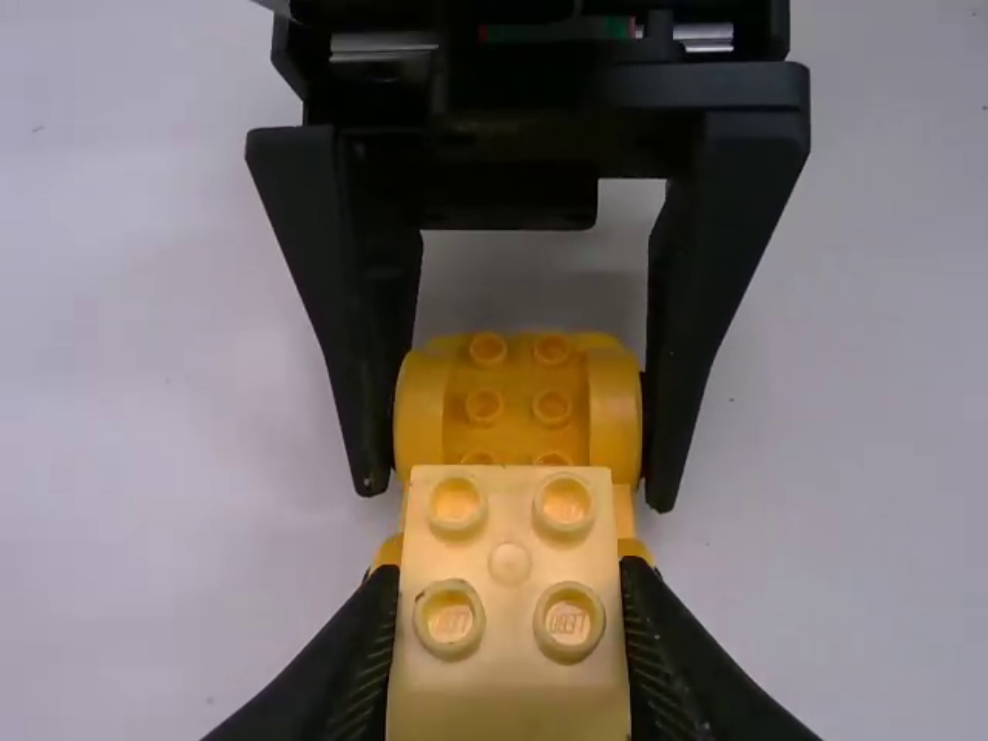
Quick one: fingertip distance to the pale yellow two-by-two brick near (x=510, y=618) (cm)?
1.4 centimetres
